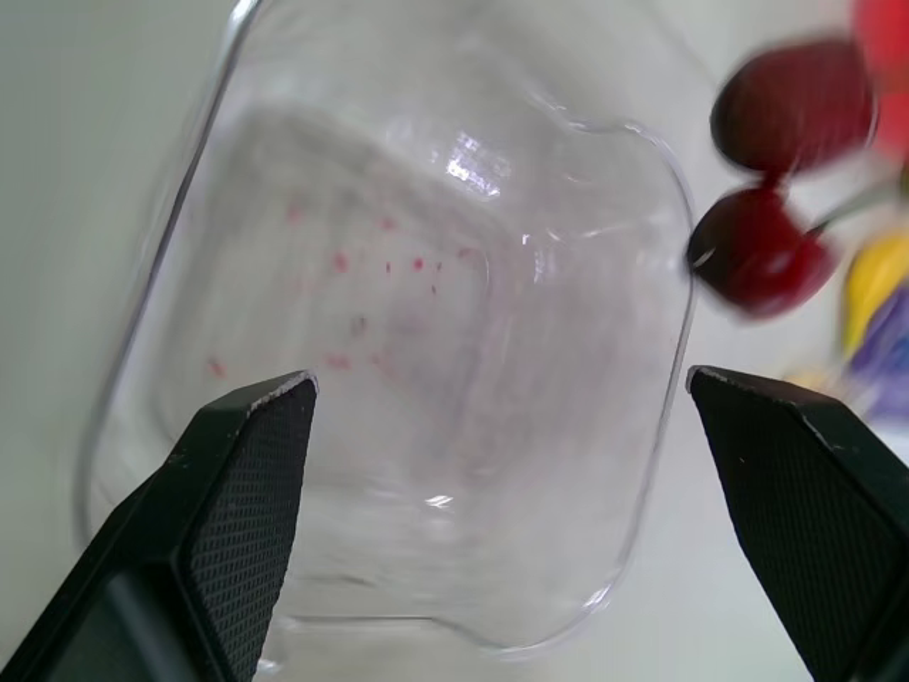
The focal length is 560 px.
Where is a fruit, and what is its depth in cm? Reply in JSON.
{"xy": [753, 255], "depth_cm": 11.5}
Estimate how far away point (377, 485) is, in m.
0.199
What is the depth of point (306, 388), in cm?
9.9
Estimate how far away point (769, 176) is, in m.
0.119
